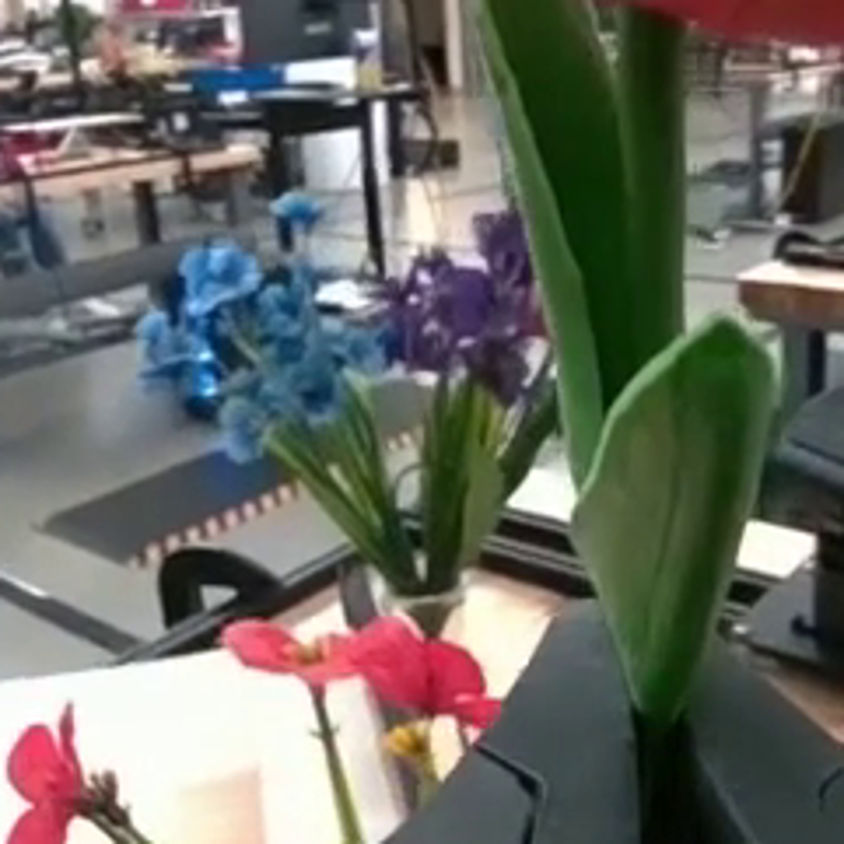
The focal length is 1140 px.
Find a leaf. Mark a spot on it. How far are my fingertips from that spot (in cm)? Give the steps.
Where the fingertips would meet: at (642, 670), depth ~ 11.0 cm
Leaf: at (674, 499), depth ~ 8.5 cm
Forward = object depth - fingertip depth = 8.5 - 11.0 = -2.5 cm
Right of the fingertips ~ 0.0 cm
Down from the fingertips ~ -1.7 cm
Distance = sqrt(forward**2 + right**2 + down**2) = sqrt((-2.5)**2 + 0.0**2 + (-1.7)**2) = 3.0 cm
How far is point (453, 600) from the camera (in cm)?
55.5
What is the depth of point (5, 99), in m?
3.955
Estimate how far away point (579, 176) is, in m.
0.091
